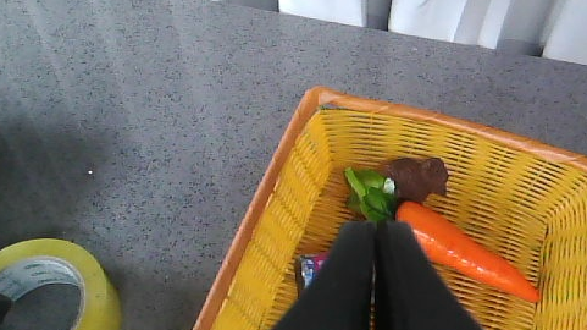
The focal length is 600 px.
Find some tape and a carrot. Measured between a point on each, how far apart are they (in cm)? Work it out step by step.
Tape: pixel (25, 267), depth ≈ 46.1 cm
Carrot: pixel (444, 242), depth ≈ 49.8 cm
Offset in the image plane ≈ 32.4 cm
Depth offset = 49.8 − 46.1 = 3.7 cm
Distance = √(offset in the image plane² + depth offset²) = √(32.4² + 3.7²) = 32.6 cm
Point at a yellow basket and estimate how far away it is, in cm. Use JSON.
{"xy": [531, 199], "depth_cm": 55.6}
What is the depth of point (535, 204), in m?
0.56
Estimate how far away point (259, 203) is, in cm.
47.5
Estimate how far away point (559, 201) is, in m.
0.55
